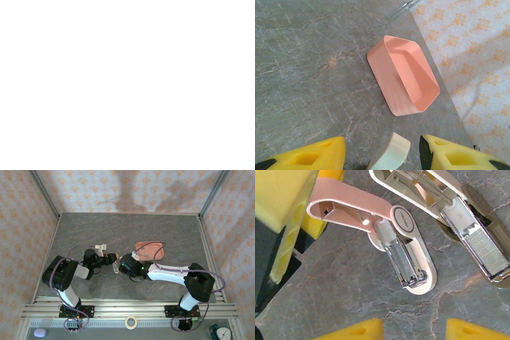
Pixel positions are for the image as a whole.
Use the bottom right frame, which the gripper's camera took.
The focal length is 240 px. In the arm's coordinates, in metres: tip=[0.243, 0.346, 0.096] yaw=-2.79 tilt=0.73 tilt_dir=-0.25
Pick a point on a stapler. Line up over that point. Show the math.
Stapler: pixel (413, 262)
Spot straight below the gripper: (486, 287)
Offset right in the picture ≈ -0.049 m
Offset up in the picture ≈ 0.014 m
Picture right, in the arm's axes = (cos(yaw), sin(yaw)) = (cos(-2.79), sin(-2.79)) = (-0.939, -0.344)
Picture up, in the arm's axes = (-sin(yaw), cos(yaw)) = (0.344, -0.939)
Move = offset right · picture right + offset up · picture up = -0.049 · (-0.939, -0.344) + 0.014 · (0.344, -0.939) = (0.051, 0.004) m
New position = tip + move = (0.243, 0.346) + (0.051, 0.004) = (0.294, 0.350) m
Distance to move = √(0.051² + 0.004²) = 0.051 m
Lined up before moving (within 0.02 m)? 0.051 ≥ 0.02, so no
